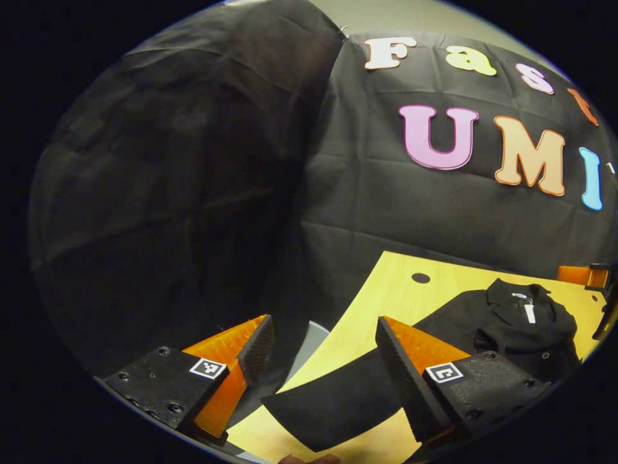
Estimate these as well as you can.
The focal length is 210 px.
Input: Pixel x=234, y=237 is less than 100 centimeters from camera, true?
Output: yes
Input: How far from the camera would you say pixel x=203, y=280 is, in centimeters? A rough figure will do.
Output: 39
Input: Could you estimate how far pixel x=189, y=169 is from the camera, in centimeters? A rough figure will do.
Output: 30
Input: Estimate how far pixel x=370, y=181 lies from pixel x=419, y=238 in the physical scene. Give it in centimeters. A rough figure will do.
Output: 32
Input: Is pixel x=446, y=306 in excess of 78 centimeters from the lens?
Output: no
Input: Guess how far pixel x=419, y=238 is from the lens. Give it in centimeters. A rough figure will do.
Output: 70
